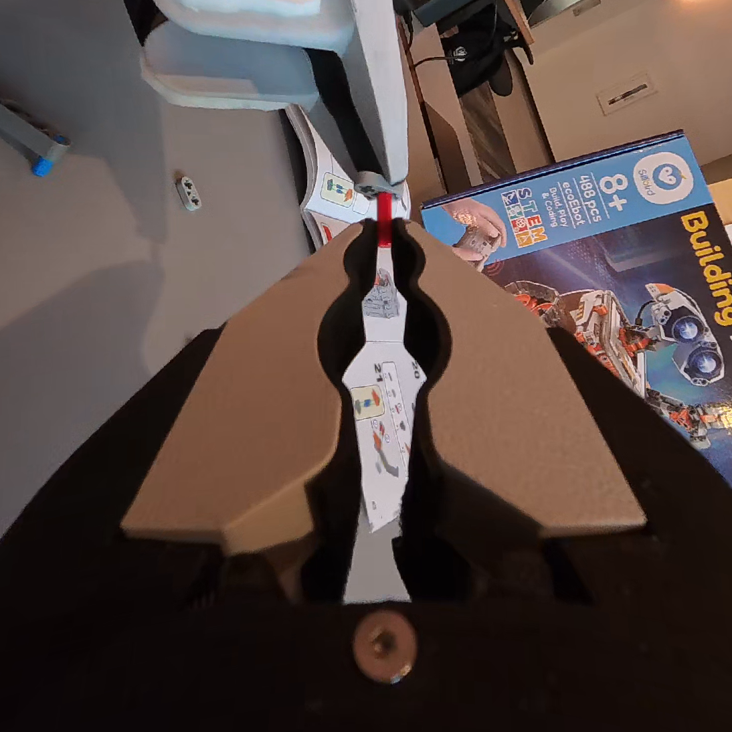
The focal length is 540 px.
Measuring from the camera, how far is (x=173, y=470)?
2.99 inches

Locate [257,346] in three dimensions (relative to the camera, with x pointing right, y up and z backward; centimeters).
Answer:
(-1.8, 0.4, -9.4)

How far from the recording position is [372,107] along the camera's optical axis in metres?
0.136

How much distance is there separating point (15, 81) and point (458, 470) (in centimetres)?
21.2

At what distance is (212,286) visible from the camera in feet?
0.803

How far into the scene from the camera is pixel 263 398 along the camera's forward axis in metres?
0.085

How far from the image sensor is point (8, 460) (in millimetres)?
165

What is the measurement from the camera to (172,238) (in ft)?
0.756

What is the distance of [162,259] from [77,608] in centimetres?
18.3

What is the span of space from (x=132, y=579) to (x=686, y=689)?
0.056m

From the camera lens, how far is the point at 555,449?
2.98 inches

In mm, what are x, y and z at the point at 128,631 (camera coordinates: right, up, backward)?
(-24, -26, -62)

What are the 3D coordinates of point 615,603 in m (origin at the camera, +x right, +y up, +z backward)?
(0.026, -0.024, -0.061)

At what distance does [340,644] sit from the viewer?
56 millimetres

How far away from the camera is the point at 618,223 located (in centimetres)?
39.9
